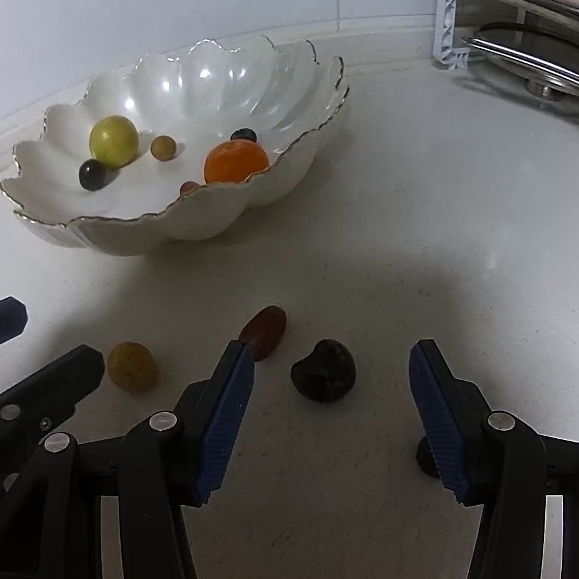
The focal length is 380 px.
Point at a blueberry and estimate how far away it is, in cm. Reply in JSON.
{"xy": [95, 174], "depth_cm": 26.6}
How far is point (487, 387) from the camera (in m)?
0.17
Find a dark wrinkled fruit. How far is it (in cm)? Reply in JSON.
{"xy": [323, 376], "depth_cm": 15.8}
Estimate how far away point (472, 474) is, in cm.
6.3
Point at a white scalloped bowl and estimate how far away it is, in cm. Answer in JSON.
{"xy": [197, 99], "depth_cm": 35.1}
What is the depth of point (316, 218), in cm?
25.4
